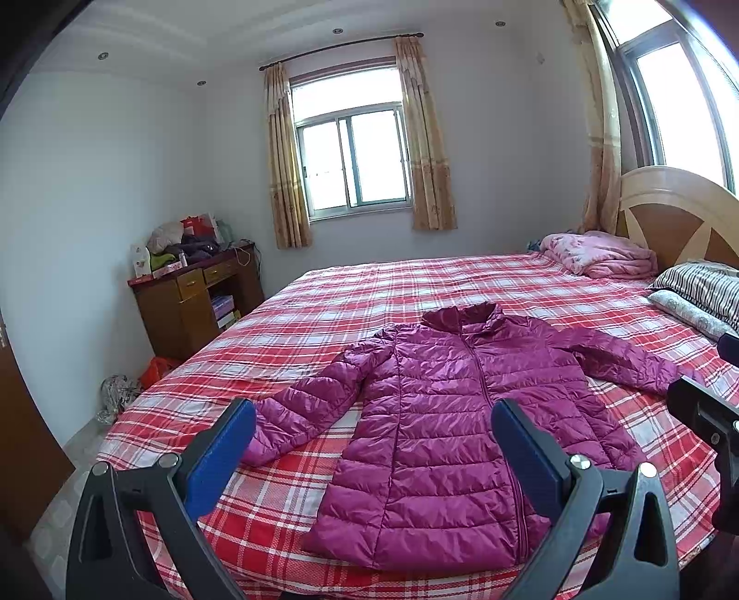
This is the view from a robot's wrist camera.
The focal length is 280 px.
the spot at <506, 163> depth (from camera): 1995 mm.
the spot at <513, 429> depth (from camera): 88 mm.
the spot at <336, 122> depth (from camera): 2161 mm.
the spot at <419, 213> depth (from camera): 2246 mm.
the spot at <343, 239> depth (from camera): 2518 mm.
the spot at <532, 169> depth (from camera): 1956 mm.
